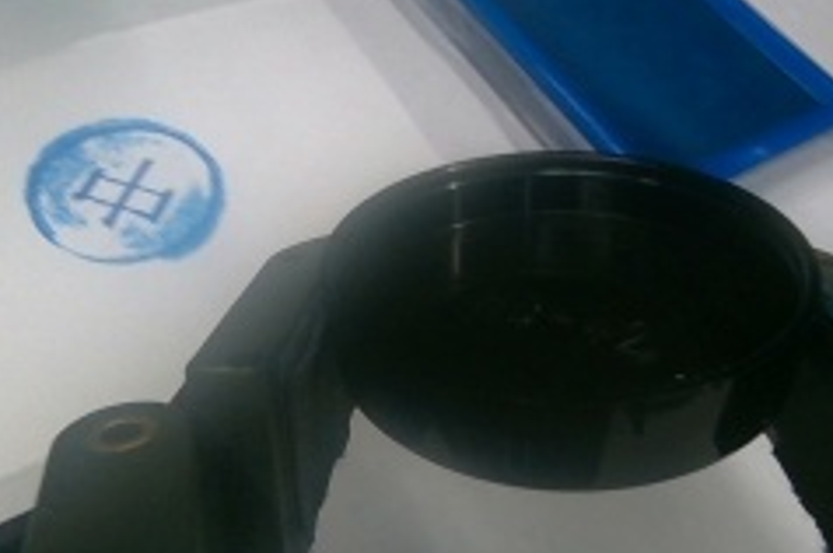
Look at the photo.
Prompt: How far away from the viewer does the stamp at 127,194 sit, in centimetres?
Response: Roughly 17.2 cm.

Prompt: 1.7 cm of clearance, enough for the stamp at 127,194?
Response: No.

